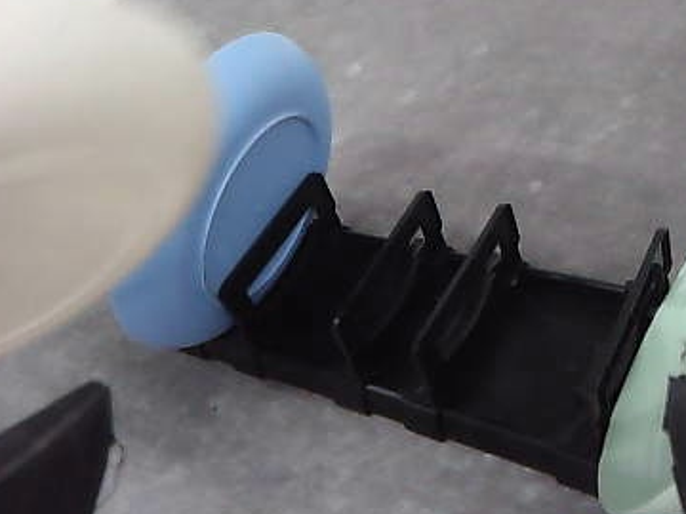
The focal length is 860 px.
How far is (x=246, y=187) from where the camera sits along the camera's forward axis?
0.478 m

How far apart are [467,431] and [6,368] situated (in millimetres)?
360

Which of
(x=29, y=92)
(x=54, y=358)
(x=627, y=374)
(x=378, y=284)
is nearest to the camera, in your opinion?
(x=29, y=92)

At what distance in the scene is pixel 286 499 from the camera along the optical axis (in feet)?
1.572

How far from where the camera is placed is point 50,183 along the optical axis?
12.14 inches

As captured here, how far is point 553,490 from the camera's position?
42.8 centimetres

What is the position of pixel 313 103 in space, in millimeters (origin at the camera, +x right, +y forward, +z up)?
(-18, 509, 91)

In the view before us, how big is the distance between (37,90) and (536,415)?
11.49 inches

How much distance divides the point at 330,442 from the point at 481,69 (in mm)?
343

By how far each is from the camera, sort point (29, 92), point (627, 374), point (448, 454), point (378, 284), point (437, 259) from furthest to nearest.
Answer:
point (437, 259) > point (378, 284) > point (448, 454) > point (627, 374) > point (29, 92)

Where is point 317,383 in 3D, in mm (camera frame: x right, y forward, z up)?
(-15, 509, -74)

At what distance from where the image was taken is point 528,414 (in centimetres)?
45.1

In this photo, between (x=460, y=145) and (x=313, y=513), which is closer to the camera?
(x=313, y=513)

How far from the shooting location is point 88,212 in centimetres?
32.8

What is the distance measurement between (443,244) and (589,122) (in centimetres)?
15.8

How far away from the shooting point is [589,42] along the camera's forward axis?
66.1cm

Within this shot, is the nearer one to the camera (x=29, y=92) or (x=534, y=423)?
(x=29, y=92)

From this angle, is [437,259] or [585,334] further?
[437,259]

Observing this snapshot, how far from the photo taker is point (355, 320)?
0.471 metres

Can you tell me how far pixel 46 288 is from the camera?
33.9 cm

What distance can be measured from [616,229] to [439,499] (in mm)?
200

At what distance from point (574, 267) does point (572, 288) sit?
0.091 feet

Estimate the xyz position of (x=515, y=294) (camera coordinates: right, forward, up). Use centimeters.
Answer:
(10.2, 50.8, -2.2)
